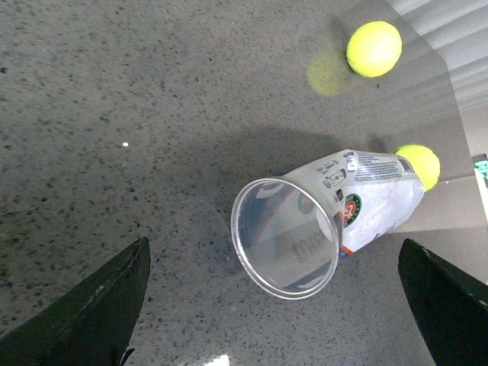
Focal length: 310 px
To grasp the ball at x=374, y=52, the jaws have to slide right.
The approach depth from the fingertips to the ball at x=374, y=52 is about 33.2 cm.
